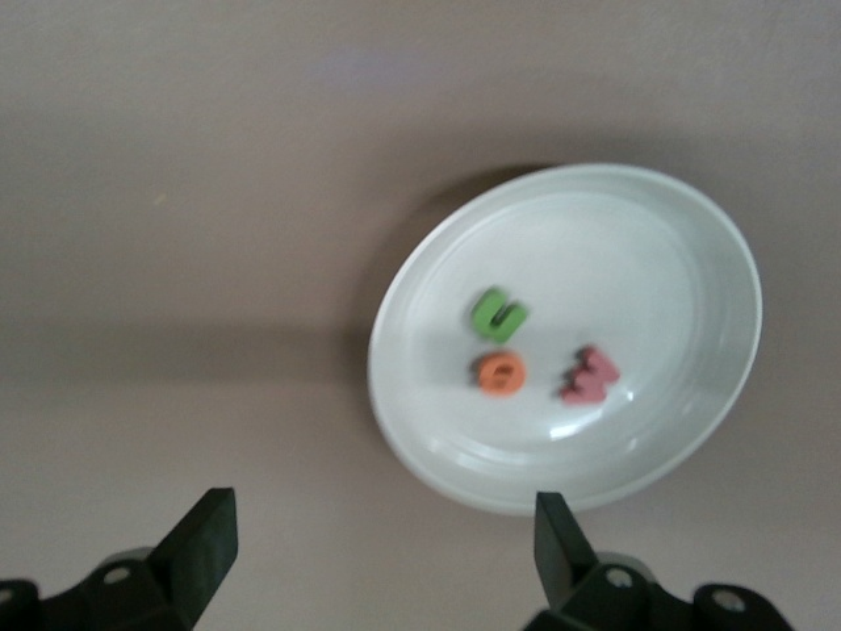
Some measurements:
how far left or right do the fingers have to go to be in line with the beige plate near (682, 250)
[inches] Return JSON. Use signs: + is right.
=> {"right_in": 5.4}
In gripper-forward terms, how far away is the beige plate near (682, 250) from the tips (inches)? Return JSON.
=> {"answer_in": 3.5}
